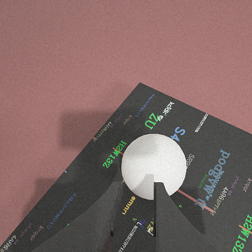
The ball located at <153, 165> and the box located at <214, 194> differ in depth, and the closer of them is the ball.
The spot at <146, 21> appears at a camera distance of 11.6 inches.
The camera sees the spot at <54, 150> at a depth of 8.6 inches.
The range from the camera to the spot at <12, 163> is 8.7 inches.
